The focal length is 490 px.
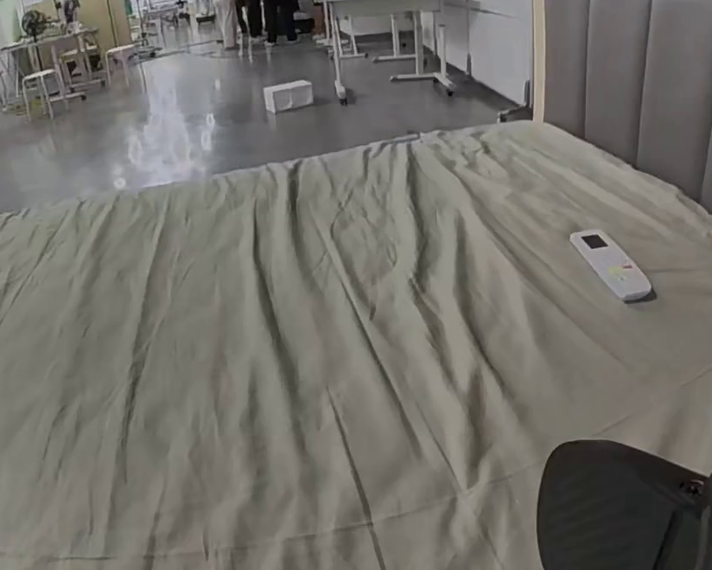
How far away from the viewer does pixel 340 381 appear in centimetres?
47.3

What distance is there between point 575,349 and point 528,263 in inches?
6.31

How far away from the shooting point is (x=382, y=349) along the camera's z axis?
20.06 inches

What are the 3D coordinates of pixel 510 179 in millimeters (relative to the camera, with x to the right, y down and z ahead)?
(274, -176, 825)

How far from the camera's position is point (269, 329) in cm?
54.1

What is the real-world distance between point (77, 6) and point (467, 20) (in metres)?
5.37

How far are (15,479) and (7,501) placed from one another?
0.03 meters

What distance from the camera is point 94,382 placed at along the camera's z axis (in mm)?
468

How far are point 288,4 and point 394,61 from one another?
7.724ft

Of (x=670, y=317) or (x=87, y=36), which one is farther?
(x=87, y=36)

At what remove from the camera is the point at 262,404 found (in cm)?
45.0

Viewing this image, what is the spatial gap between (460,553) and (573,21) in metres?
0.97

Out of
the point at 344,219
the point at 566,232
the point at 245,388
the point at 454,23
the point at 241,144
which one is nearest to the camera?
the point at 245,388

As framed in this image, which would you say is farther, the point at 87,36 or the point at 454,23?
the point at 87,36

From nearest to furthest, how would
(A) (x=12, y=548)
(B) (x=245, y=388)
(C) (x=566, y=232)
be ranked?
(A) (x=12, y=548) → (B) (x=245, y=388) → (C) (x=566, y=232)

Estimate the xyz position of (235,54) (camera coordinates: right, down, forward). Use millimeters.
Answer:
(-1444, -2851, 5491)

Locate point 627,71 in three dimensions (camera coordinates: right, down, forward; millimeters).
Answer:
(514, -361, 762)

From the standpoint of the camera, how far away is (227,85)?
13.658 ft

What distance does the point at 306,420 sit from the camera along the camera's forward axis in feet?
1.43

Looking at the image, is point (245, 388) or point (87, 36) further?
point (87, 36)

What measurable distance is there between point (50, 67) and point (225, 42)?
7.774 feet

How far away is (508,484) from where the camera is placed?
370mm

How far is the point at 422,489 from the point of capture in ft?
1.22
